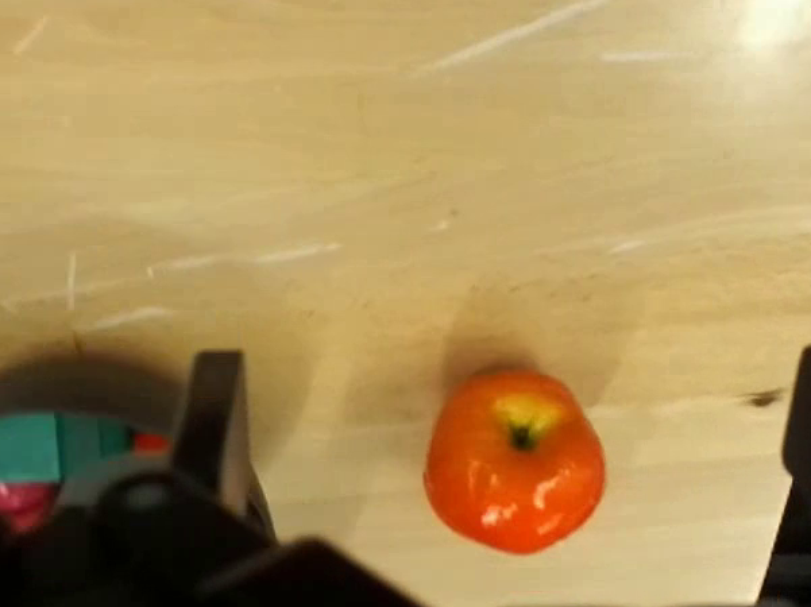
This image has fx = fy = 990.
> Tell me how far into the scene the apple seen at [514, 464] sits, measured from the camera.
16.3 in
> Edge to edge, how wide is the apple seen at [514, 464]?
3.1 in
